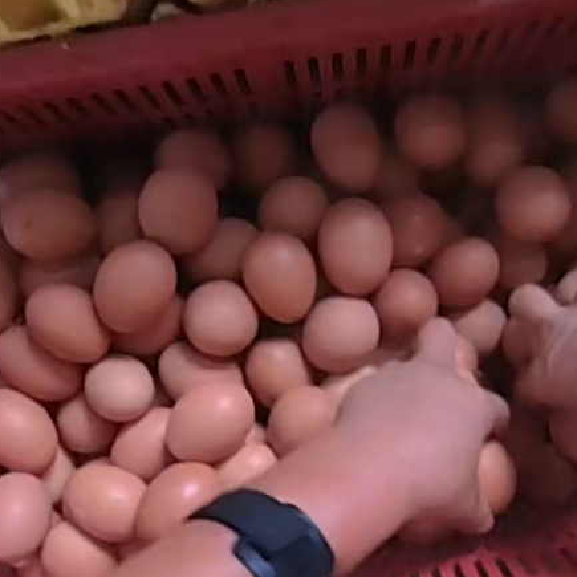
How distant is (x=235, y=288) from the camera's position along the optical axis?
0.510m

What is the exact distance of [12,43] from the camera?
43.7 centimetres

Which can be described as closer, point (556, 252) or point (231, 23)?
point (231, 23)

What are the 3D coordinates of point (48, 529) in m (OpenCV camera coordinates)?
(-0.148, 0.148, 0.516)

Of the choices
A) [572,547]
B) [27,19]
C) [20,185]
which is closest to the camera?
[27,19]

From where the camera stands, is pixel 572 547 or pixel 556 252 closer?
pixel 572 547

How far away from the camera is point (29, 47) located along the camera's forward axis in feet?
1.447

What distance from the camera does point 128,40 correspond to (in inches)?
17.61

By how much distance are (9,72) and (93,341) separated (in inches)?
5.94

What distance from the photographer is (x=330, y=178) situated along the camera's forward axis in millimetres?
537

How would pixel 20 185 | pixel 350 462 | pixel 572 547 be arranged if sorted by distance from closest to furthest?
pixel 350 462
pixel 572 547
pixel 20 185

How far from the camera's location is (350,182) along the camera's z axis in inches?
21.07

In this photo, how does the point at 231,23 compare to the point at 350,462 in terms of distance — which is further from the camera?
the point at 231,23

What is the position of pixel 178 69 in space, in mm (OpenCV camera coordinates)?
(-55, -108, 464)

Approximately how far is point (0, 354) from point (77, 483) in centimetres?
9.2

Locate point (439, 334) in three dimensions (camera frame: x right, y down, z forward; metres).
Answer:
(0.085, 0.027, 0.480)

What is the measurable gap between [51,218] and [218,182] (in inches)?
4.05

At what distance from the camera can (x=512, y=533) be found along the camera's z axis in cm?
52.3

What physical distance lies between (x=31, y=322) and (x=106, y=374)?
5.2 cm

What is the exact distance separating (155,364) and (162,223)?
9.0cm

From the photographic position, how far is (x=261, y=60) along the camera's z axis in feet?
1.542

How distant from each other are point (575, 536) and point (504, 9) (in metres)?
0.299

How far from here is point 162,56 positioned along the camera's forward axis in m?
0.457
